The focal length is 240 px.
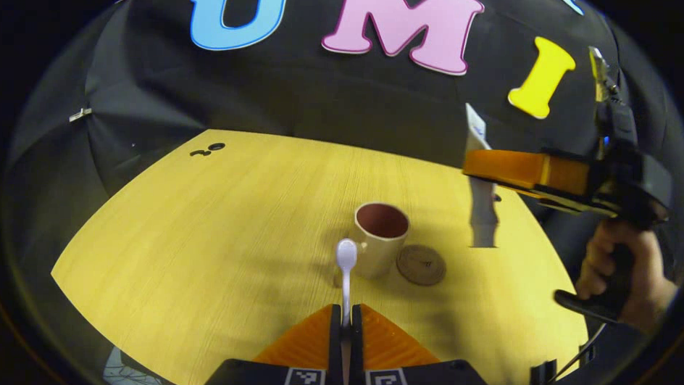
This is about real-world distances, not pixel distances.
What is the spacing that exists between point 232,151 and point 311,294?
1.644 ft

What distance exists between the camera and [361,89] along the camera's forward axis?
54.3 cm

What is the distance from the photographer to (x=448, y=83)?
48.3cm

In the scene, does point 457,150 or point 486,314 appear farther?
point 457,150

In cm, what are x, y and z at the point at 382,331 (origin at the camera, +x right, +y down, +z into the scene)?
(2.2, 8.4, 10.2)

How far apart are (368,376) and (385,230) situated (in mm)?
276

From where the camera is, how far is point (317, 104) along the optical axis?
0.593 metres

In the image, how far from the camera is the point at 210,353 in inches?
7.05

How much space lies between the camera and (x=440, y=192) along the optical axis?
1.800ft

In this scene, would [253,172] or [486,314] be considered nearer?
[486,314]

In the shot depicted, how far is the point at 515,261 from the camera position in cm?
36.6

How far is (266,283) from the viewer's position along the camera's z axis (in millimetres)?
288

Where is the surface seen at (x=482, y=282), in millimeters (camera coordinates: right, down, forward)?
(246, 174, 321)

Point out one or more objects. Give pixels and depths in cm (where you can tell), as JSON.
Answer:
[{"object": "cup", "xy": [380, 235]}, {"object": "toothbrush", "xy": [345, 266], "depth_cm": 14.3}, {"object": "tabletop", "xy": [190, 244], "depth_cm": 31.7}, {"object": "coaster", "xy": [422, 264], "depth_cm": 34.2}]

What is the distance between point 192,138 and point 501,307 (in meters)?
0.962

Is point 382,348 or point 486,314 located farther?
point 486,314

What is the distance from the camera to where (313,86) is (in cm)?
55.4

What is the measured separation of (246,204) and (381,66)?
1.555ft
